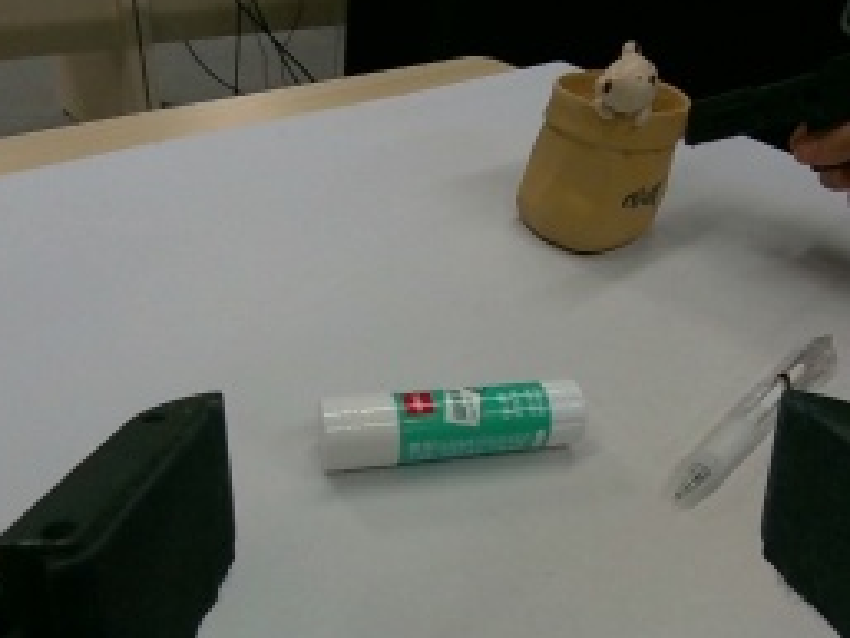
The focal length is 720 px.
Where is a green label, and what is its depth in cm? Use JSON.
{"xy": [481, 421], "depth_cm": 25.4}
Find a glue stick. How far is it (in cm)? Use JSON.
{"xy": [391, 428], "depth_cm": 24.6}
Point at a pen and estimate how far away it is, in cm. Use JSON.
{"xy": [729, 444], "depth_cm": 29.3}
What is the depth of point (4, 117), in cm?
205.3
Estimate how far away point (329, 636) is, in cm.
20.9
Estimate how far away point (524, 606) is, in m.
0.225
